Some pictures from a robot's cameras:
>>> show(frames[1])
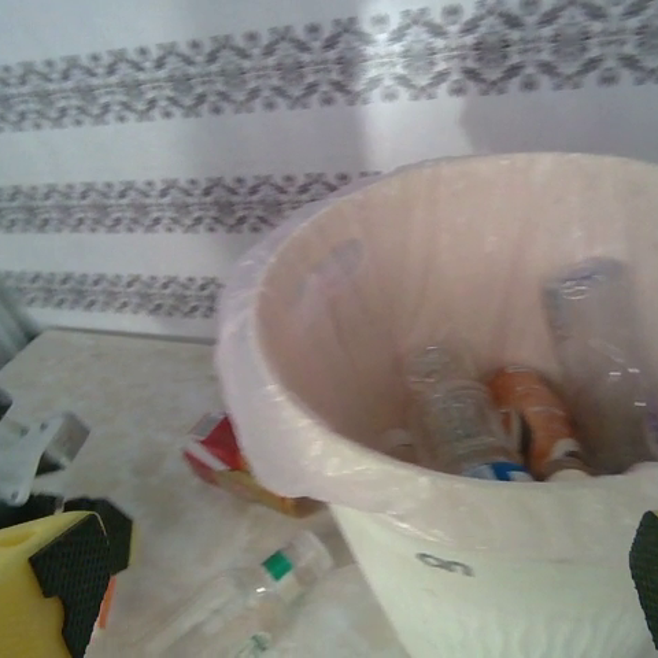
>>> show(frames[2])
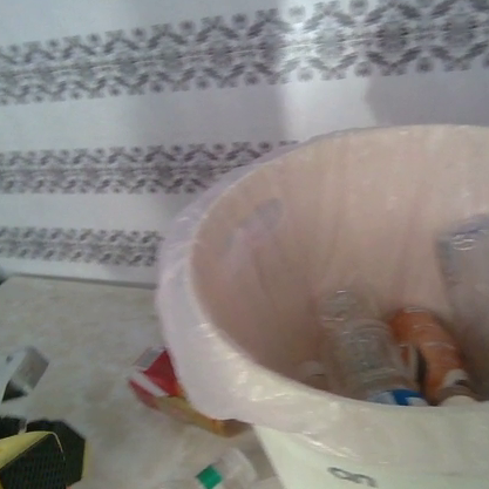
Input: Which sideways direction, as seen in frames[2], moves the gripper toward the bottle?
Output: right
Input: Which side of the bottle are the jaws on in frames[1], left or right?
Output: left
